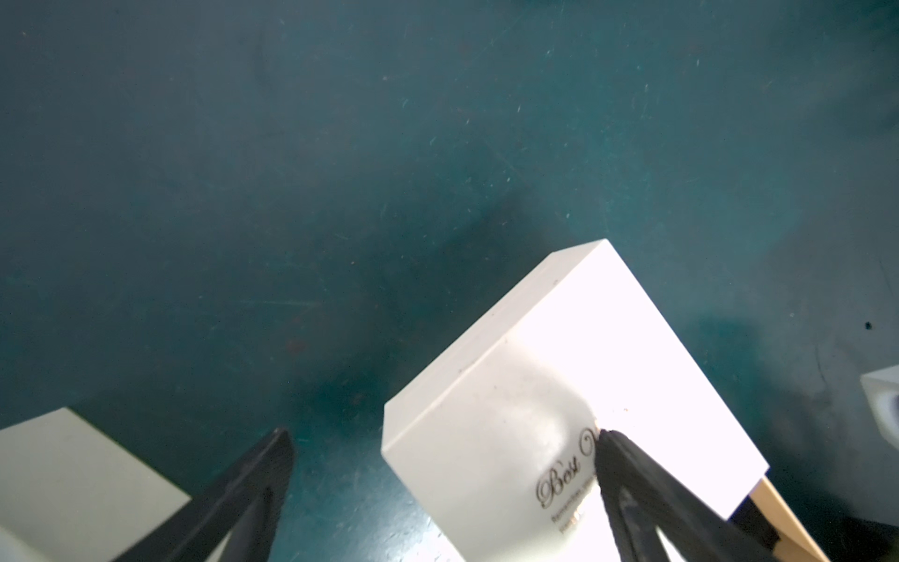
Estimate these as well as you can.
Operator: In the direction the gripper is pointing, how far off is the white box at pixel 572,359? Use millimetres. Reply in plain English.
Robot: Only counting the approach direction, the white box at pixel 572,359 is forward of the fingertip plane by 8 mm.
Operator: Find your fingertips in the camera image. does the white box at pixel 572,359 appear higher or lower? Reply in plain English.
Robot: The white box at pixel 572,359 is higher in the camera image.
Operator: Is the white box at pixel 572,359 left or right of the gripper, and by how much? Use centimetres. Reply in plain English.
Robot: Seen from the wrist camera, the white box at pixel 572,359 is offset from the fingertips by 3.7 cm right.
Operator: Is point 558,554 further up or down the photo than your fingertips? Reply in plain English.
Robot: In the photo, point 558,554 appears further down.
